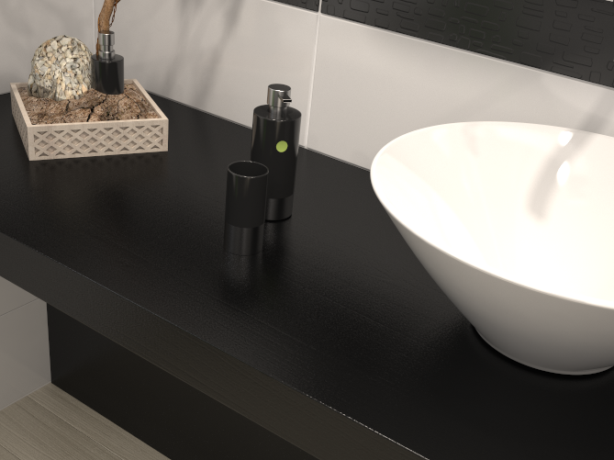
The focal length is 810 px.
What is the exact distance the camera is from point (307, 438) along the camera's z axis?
1.00 m

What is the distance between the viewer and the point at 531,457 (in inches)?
36.1

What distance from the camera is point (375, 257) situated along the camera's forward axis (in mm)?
1305

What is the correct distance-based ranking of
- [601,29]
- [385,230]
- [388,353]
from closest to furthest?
[388,353]
[601,29]
[385,230]

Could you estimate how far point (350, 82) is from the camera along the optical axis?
1587 millimetres

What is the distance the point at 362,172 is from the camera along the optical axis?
162 centimetres

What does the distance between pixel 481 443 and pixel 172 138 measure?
988 mm

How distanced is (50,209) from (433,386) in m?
0.71

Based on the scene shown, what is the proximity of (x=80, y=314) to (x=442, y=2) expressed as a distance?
80 centimetres

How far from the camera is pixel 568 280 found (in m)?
1.23

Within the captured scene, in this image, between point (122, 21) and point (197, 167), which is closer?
point (197, 167)

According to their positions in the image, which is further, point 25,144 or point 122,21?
point 122,21

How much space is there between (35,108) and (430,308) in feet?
2.89

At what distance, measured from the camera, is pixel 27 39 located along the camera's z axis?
182cm

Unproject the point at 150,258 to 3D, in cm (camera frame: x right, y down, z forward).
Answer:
(-24, 4, 123)

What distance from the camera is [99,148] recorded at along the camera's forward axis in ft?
5.13

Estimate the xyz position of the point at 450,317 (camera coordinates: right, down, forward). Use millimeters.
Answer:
(206, 125, 1165)

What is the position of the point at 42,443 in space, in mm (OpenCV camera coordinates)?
(-662, 536, 2049)

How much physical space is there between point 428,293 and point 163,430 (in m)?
1.04

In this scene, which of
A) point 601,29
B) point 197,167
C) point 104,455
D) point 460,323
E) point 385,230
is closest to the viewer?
point 460,323

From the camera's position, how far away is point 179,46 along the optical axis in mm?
1823

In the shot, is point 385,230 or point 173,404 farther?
point 173,404

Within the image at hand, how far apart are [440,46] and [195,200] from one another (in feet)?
1.68
